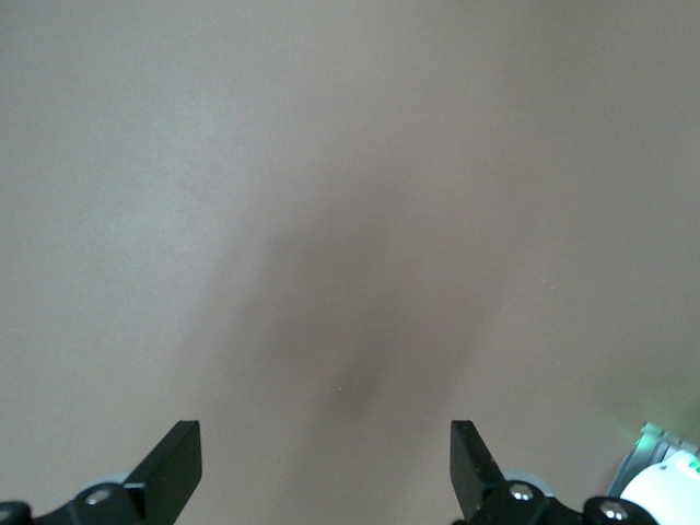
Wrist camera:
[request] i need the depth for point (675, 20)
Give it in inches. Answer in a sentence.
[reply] Point (675, 20) lies at roughly 19.5 inches from the camera.
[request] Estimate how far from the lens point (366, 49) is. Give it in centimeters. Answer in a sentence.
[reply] Relative to the camera, point (366, 49) sits at a depth of 40.6 centimeters.
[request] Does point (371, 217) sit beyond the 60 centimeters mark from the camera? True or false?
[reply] False
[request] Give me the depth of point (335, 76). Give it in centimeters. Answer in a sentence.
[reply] The distance between the lens and point (335, 76) is 40.0 centimeters.
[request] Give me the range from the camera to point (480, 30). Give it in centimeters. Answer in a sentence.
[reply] The z-distance from the camera to point (480, 30) is 43.4 centimeters.
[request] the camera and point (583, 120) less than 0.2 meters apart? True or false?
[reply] False
